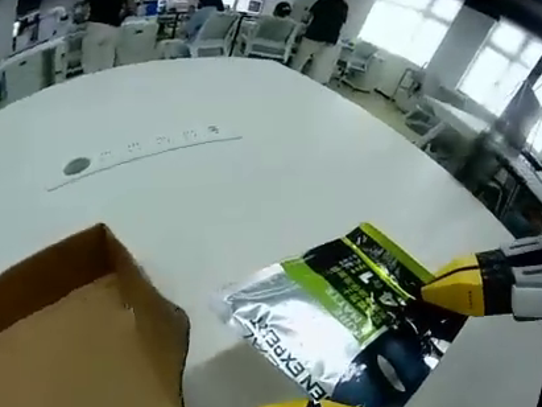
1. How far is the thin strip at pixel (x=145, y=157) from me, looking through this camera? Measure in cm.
The thin strip at pixel (x=145, y=157) sits about 34.2 cm away.
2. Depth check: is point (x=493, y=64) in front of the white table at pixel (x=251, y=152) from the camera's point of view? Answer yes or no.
no
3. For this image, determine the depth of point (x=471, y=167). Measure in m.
That's 0.736 m.
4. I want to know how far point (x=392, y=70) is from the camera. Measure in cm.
The camera is 388.4 cm from point (x=392, y=70).
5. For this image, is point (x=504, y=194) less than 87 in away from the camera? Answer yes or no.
yes
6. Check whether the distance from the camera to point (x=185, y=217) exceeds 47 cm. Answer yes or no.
no
